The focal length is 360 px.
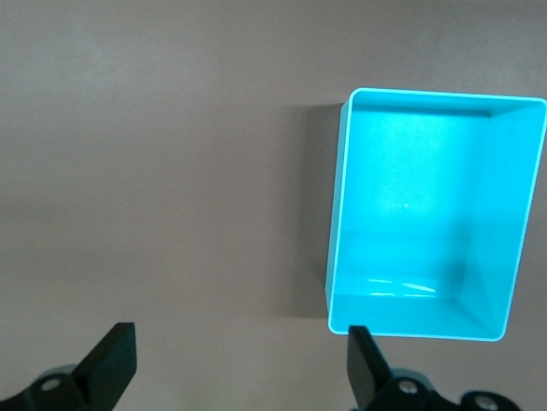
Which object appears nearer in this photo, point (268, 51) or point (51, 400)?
point (51, 400)

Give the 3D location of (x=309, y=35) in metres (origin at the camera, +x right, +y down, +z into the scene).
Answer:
(0.045, -0.214, 0.451)

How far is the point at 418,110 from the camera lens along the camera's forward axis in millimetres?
489

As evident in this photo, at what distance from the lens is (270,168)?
0.491 metres

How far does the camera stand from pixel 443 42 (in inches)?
17.95

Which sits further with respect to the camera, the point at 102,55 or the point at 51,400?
the point at 102,55

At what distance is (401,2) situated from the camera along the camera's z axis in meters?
0.445

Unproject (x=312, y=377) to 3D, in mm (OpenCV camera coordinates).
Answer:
(62, 271, 572)

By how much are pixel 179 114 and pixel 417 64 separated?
0.315 metres

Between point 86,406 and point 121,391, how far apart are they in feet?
0.163

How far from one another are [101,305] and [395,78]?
0.539 metres

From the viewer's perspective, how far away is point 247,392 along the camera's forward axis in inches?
23.02

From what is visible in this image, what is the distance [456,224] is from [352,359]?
44.5 centimetres

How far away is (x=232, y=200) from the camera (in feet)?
1.643

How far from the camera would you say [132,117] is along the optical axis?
47.4cm

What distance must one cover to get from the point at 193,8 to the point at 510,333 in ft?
2.114

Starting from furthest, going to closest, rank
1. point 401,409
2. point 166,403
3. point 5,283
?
1. point 166,403
2. point 5,283
3. point 401,409

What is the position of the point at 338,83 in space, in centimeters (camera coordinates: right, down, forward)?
(8.3, -15.7, 46.6)

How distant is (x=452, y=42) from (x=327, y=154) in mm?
209

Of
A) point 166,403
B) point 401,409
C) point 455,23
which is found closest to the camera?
point 401,409

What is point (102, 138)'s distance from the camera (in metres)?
0.481

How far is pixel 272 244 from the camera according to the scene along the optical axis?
519mm
